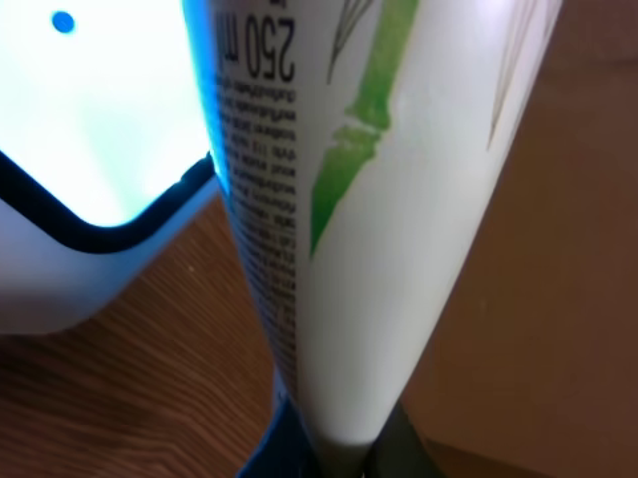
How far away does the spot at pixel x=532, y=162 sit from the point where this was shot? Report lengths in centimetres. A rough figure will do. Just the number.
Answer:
22
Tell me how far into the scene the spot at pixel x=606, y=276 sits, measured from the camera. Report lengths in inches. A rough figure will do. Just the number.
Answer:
10
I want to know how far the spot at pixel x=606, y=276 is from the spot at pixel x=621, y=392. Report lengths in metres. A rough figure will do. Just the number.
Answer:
0.15
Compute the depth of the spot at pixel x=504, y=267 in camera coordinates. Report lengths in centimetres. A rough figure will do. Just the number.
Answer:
29
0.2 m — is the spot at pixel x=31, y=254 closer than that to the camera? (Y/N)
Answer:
Y
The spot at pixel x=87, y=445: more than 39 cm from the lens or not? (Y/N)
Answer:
N
